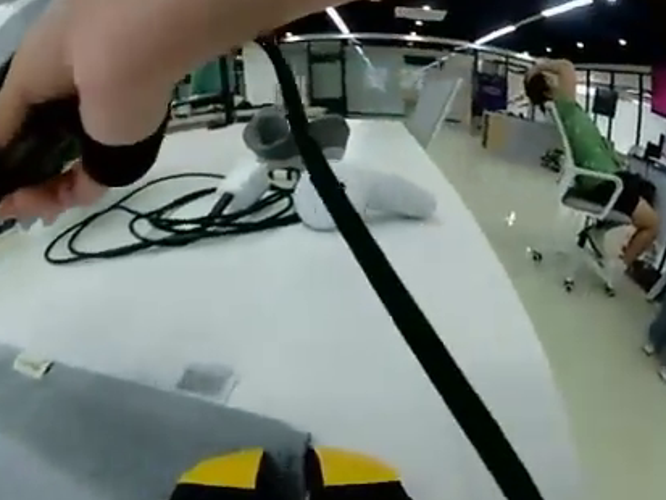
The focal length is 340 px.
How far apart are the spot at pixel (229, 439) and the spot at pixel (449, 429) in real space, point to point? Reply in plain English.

As the crow flies, the spot at pixel (229, 439) to the spot at pixel (449, 429) is 9 cm.

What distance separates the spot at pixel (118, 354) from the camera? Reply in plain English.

The spot at pixel (118, 354) is at a depth of 16 cm.

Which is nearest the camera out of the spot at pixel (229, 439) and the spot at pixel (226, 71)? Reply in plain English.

In this photo, of the spot at pixel (229, 439) and the spot at pixel (226, 71), the one closer to the camera is the spot at pixel (229, 439).

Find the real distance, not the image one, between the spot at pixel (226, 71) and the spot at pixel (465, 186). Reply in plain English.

Measured point to point, the spot at pixel (226, 71) and the spot at pixel (465, 186) are 259 cm apart.

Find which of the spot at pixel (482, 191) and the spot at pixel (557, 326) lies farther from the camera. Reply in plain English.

As for the spot at pixel (482, 191) and the spot at pixel (557, 326), the farther away is the spot at pixel (482, 191).

